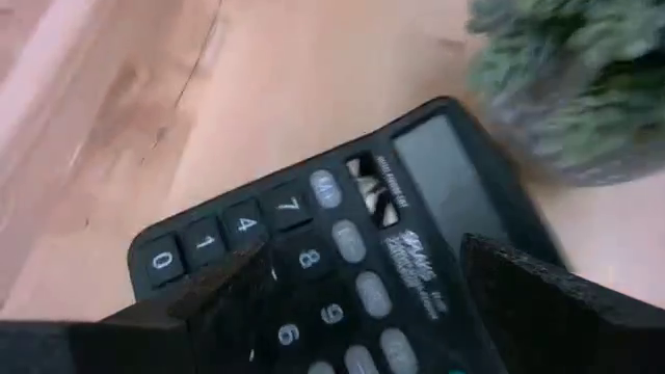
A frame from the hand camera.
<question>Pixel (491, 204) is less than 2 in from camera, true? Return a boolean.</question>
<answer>False</answer>
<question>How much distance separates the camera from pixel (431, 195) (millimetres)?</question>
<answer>Approximately 130 mm</answer>
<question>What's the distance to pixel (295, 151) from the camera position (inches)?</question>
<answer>Approximately 6.5 in</answer>
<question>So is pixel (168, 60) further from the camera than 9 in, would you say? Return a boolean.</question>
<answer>False</answer>
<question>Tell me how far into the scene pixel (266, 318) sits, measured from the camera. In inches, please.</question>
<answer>Approximately 4.7 in</answer>
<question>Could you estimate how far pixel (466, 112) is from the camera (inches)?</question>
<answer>Approximately 5.2 in</answer>
